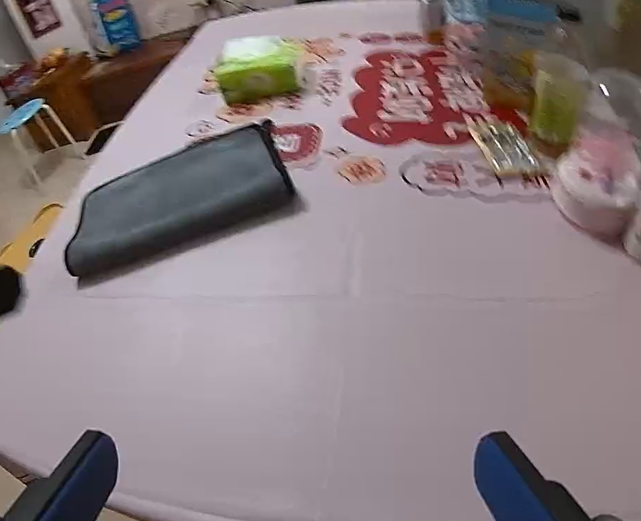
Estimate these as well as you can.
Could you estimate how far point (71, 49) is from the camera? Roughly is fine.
Somewhere near 2.22 m.

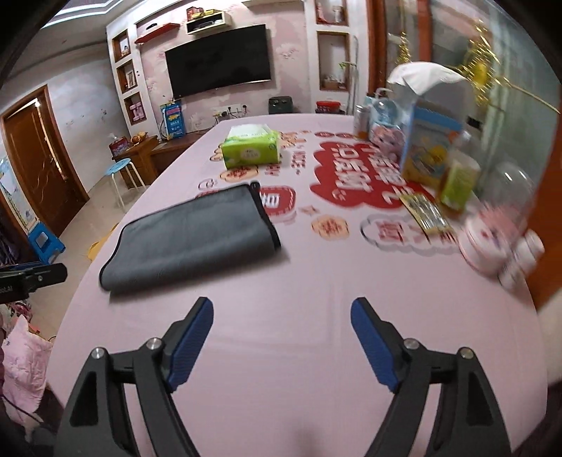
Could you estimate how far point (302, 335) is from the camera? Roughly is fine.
Somewhere near 0.22 m.

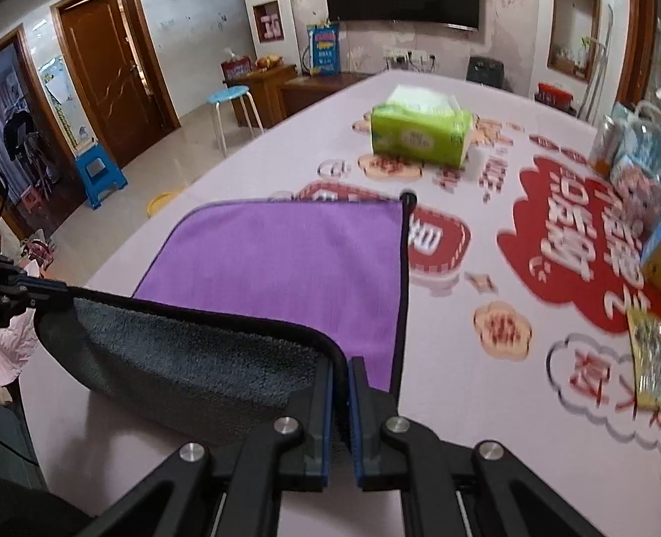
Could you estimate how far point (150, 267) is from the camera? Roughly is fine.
Somewhere near 0.32 m.

